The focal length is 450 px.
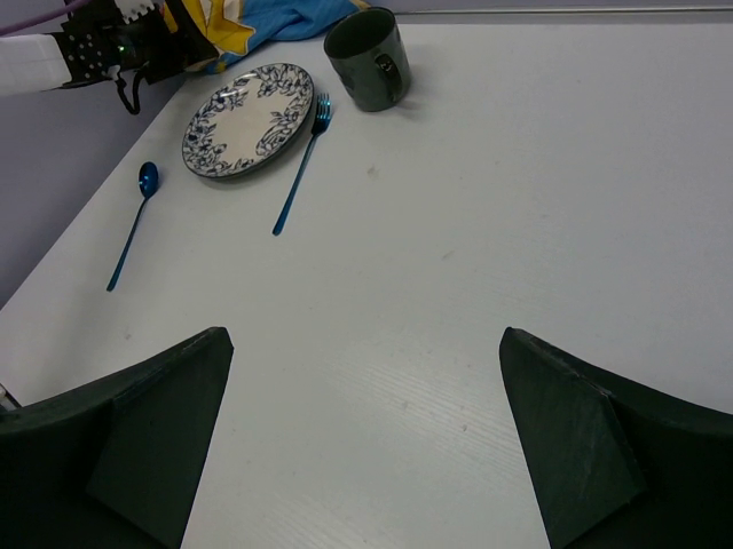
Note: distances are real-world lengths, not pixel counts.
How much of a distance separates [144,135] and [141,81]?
97 millimetres

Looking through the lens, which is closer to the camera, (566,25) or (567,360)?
(567,360)

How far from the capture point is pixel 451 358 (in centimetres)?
38.2

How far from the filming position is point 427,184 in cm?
48.5

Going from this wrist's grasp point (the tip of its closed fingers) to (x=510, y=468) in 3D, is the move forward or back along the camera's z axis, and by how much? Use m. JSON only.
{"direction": "forward", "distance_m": 0.177}

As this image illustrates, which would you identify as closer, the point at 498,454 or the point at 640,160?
the point at 498,454

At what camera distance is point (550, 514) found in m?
0.11

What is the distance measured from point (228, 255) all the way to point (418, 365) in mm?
280

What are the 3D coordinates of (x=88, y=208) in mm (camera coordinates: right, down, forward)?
(-440, -103, 718)

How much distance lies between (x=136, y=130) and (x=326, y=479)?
0.71 meters

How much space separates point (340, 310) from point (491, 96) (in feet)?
0.99

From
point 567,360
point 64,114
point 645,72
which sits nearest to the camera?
point 567,360

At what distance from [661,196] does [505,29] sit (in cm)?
31.0

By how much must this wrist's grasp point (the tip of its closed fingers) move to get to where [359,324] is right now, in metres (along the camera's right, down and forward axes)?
(-0.004, 0.028, 0.284)

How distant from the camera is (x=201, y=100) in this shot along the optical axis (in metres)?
0.75

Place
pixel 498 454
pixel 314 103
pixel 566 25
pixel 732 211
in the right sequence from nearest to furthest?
1. pixel 498 454
2. pixel 732 211
3. pixel 566 25
4. pixel 314 103

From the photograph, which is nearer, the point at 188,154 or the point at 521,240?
the point at 521,240

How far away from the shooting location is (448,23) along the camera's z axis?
0.62 m

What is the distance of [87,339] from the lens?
56.6 cm

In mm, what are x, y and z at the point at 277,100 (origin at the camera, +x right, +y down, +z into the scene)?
(-123, -251, 652)

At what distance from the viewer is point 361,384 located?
15.80 inches

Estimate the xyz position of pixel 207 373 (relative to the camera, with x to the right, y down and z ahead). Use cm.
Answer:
(-4.4, 2.9, 12.8)

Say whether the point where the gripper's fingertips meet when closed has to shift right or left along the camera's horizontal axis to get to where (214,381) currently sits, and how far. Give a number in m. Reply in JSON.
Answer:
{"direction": "left", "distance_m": 0.044}

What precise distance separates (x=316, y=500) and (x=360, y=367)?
0.12 metres

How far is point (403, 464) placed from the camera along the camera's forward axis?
1.164 feet

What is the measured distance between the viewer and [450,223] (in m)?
0.45

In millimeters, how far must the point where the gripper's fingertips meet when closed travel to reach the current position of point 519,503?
243
